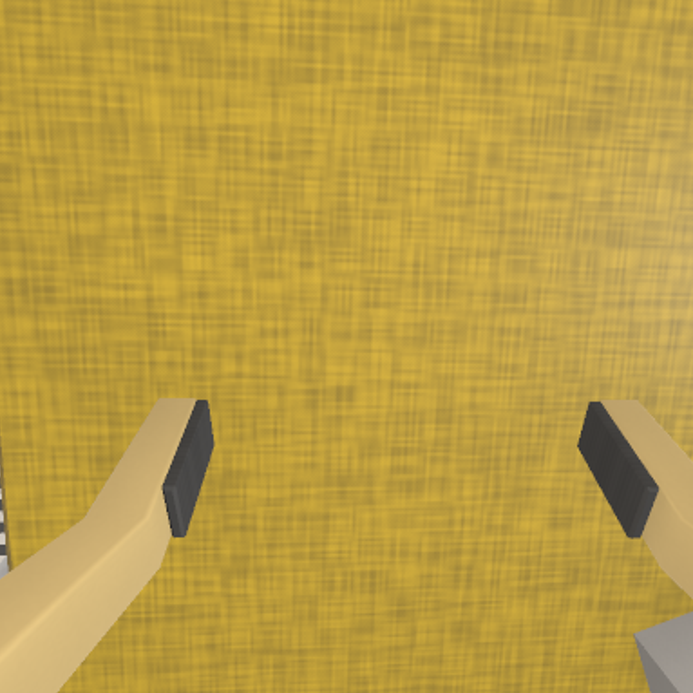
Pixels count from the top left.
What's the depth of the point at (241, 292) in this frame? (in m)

0.107

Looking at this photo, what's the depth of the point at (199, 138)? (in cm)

9.9

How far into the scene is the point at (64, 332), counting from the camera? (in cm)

10.6

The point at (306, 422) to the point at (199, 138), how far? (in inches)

2.4

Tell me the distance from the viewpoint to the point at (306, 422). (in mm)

115

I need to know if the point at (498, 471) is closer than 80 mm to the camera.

no

